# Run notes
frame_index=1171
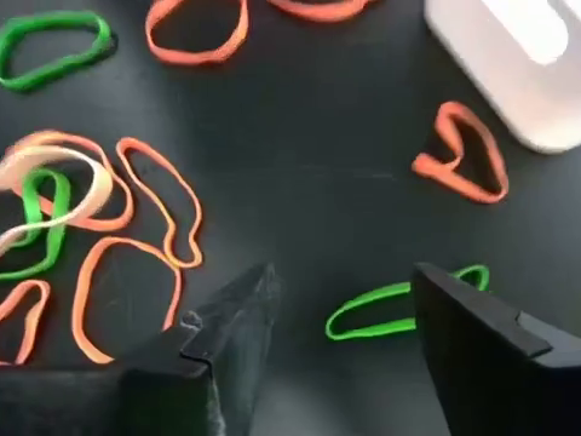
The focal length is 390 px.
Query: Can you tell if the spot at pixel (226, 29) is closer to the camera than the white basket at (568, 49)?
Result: no
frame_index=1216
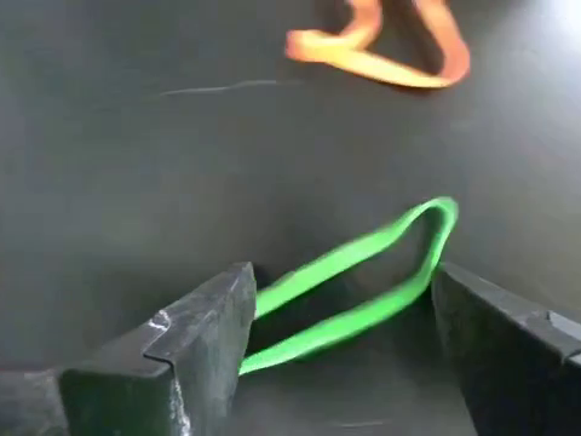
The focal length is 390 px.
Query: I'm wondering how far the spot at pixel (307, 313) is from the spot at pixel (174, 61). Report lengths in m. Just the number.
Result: 0.086
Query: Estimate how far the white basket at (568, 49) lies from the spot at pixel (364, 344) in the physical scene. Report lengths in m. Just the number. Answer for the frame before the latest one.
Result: 0.151
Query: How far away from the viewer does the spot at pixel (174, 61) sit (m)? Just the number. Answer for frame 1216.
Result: 0.123
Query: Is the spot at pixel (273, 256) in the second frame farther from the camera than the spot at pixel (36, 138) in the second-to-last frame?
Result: no
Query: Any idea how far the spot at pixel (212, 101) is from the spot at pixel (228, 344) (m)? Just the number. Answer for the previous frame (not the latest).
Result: 0.183
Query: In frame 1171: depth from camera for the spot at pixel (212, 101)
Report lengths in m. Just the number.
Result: 0.223
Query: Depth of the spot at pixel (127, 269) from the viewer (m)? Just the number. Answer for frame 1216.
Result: 0.116
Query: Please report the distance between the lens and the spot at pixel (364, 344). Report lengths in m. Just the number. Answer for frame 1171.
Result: 0.186
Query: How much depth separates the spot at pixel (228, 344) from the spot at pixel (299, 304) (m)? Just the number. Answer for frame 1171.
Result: 0.129
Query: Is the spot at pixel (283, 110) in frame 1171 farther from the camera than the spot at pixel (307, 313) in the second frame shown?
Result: yes
